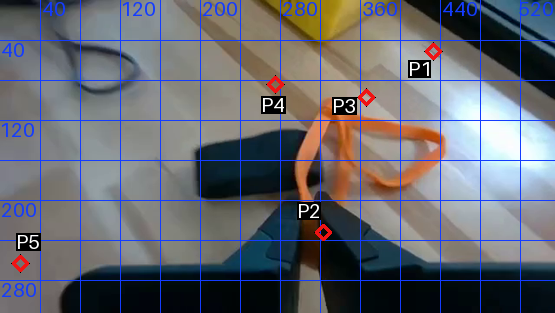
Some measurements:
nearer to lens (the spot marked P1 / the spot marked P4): The spot marked P4.
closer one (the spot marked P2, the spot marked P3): The spot marked P2.
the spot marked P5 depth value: 10.1 cm.
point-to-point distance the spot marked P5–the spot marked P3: 17.0 cm.
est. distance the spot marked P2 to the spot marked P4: 9.6 cm.
